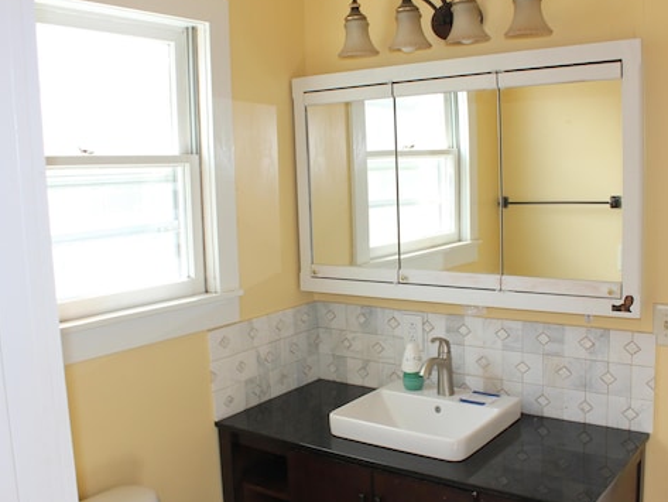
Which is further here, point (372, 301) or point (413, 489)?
point (372, 301)

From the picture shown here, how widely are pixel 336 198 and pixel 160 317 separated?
802 mm

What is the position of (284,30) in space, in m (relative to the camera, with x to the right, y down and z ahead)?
(-0.18, -0.81, 2.66)

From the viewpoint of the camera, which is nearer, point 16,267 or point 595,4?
point 16,267

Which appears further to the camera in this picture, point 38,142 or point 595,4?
point 595,4

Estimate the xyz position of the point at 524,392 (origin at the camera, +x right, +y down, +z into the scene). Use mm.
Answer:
(647, 479, 2402)

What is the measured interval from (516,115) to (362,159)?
60 centimetres

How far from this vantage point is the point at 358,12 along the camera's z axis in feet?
7.91

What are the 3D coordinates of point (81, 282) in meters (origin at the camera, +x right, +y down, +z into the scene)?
(-0.72, 0.09, 2.07)

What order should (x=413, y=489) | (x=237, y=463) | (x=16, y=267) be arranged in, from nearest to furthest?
(x=16, y=267)
(x=413, y=489)
(x=237, y=463)

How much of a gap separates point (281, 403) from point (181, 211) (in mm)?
799

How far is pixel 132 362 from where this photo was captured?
7.14 ft

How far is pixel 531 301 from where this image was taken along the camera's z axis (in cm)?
224

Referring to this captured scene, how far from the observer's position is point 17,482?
75 centimetres

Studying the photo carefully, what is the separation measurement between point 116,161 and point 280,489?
3.88 feet

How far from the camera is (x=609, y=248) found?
2.10 m

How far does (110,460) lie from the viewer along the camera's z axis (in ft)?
7.01

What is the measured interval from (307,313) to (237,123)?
80 cm

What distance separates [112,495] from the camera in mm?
2044

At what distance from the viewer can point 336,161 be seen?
105 inches

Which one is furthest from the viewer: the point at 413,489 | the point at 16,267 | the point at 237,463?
the point at 237,463

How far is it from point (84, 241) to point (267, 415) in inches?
34.9

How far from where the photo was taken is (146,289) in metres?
2.24
